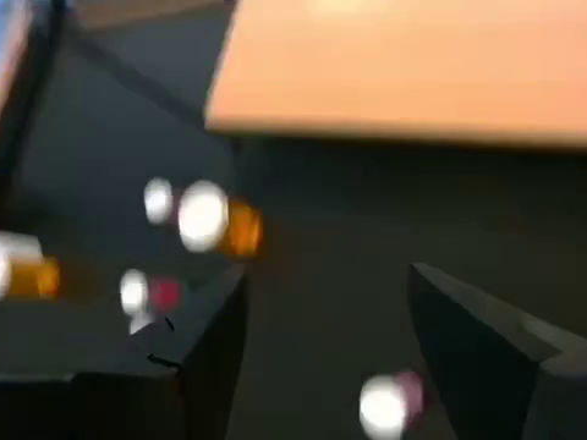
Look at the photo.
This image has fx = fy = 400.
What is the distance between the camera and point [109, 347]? Approx. 15.0 in
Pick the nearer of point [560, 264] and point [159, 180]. Point [560, 264]
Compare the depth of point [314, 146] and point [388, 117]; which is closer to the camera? Point [388, 117]
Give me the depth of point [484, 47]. Approx. 9.8 in
